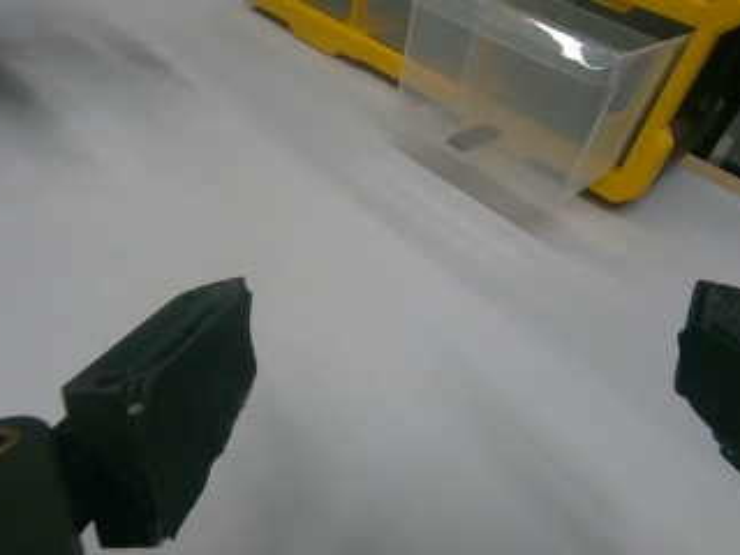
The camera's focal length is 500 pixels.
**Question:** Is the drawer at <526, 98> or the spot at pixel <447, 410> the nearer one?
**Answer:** spot at pixel <447, 410>

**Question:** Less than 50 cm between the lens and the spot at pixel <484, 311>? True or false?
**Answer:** true

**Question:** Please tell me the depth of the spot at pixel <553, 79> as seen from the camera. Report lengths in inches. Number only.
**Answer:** 8.6

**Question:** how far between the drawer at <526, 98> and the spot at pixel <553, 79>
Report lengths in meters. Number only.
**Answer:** 0.017

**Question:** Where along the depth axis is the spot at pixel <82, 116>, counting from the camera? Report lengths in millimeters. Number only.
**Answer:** 284

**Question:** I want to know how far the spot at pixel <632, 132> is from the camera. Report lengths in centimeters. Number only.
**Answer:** 26.8

